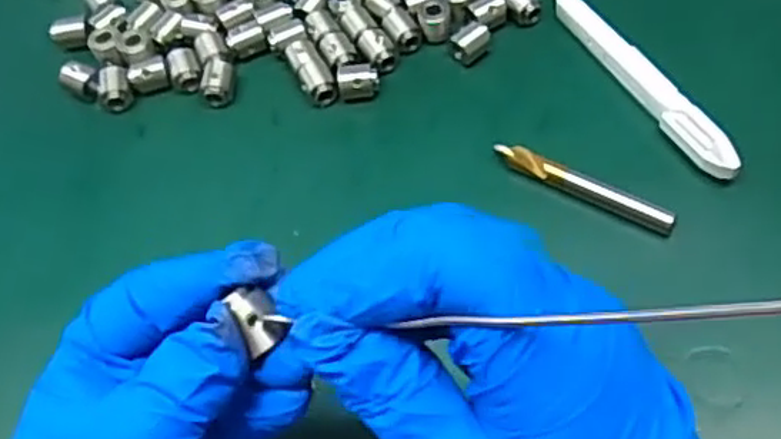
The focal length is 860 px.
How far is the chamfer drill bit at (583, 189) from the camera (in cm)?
36.5
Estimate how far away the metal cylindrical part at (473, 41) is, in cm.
41.5
